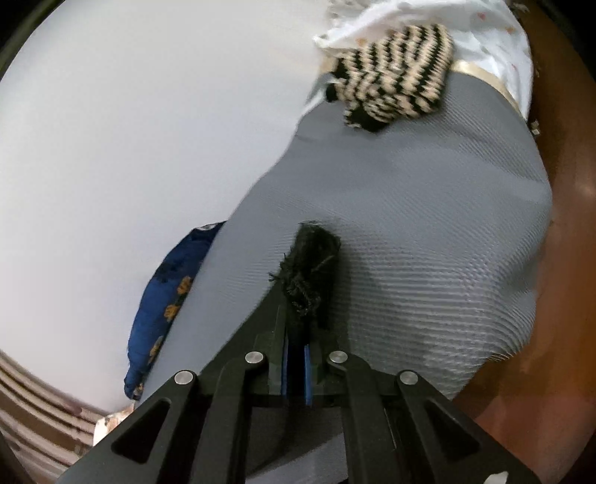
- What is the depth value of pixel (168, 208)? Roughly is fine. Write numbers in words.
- Fifty-five centimetres
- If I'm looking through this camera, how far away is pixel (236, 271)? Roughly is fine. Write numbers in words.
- Thirty-eight centimetres
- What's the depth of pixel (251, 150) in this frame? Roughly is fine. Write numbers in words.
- Fifty-seven centimetres
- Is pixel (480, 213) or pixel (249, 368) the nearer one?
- Pixel (249, 368)
